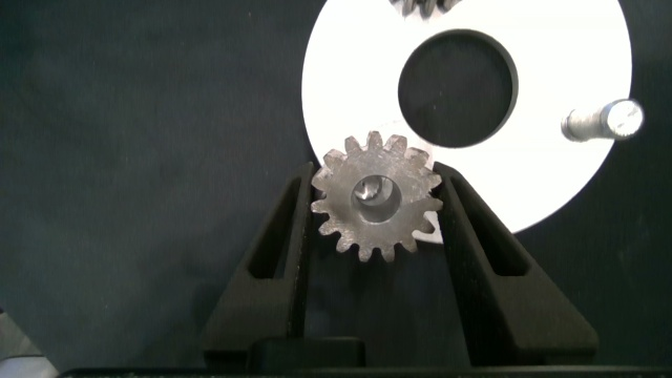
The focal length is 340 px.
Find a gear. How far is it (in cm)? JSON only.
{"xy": [372, 194], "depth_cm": 11.7}
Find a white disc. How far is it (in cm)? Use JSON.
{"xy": [528, 168], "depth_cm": 14.7}
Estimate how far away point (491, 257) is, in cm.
9.0
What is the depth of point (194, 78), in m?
0.168
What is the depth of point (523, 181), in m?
0.148
